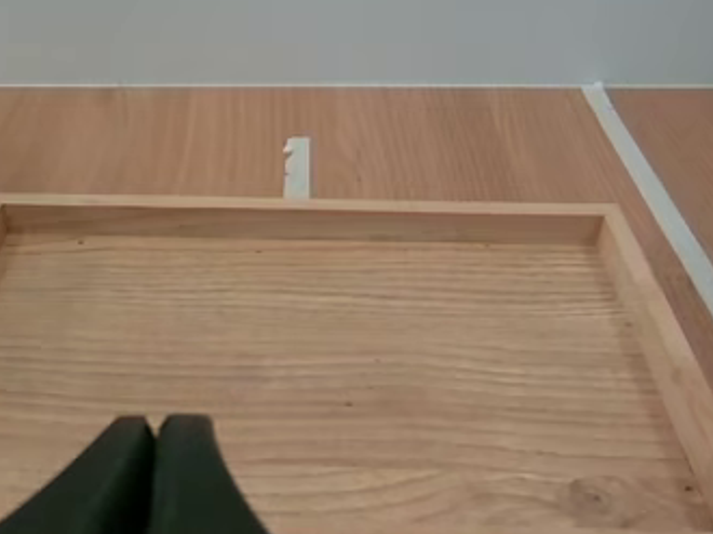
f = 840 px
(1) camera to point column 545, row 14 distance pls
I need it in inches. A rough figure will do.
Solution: 18 in.
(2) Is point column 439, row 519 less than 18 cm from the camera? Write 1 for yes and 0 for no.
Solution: 0
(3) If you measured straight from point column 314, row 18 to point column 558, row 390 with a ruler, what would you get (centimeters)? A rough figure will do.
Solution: 26 cm.
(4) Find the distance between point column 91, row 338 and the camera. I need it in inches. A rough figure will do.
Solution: 12 in.
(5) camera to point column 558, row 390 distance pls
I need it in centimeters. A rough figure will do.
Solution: 29 cm.
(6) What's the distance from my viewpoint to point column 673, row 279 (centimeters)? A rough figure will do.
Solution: 35 cm.
